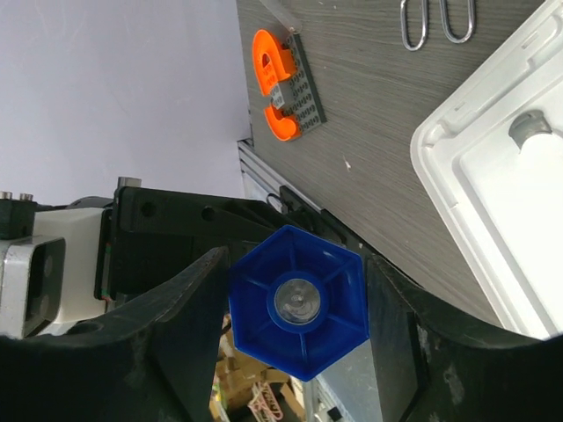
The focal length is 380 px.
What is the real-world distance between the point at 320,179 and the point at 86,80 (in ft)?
1.450

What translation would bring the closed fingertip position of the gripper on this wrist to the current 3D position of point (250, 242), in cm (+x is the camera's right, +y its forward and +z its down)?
(-2.3, 7.0, 0.0)

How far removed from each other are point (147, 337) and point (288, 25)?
0.509 m

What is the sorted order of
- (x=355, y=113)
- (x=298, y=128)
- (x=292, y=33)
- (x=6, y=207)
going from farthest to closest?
(x=298, y=128), (x=292, y=33), (x=355, y=113), (x=6, y=207)

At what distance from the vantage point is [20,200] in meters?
0.171

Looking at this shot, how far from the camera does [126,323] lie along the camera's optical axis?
76 mm

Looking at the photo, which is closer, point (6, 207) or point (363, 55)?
point (6, 207)

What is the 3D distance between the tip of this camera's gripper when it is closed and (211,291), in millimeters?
42

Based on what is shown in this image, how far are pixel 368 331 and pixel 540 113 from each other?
22.4 cm

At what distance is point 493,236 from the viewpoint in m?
0.320

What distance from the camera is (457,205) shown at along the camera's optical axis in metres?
0.340

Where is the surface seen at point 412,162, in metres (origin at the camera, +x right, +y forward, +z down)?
(0.128, 0.365, -0.048)

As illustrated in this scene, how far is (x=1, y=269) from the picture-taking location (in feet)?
0.511

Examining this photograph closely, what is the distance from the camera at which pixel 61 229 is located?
19.3 centimetres

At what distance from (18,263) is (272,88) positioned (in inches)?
18.28

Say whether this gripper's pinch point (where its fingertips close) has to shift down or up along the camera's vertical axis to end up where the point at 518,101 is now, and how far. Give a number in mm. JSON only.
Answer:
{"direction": "up", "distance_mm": 97}

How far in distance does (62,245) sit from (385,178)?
0.344m

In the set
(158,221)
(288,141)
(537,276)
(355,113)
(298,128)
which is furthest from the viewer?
(288,141)

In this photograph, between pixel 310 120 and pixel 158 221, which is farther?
pixel 310 120

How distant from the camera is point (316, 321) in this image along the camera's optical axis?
140mm

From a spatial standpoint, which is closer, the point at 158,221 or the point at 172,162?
the point at 158,221

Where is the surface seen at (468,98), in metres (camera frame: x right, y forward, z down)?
(0.149, 0.294, -0.090)

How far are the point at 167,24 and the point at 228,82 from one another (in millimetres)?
155

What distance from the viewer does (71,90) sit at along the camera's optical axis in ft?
2.192

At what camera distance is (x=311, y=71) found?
0.510 meters

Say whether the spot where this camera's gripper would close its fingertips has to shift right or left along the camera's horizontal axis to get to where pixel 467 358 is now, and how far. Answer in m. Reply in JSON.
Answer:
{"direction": "right", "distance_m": 0.021}

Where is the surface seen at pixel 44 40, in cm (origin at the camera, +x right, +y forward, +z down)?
(-37.3, 61.8, -26.8)
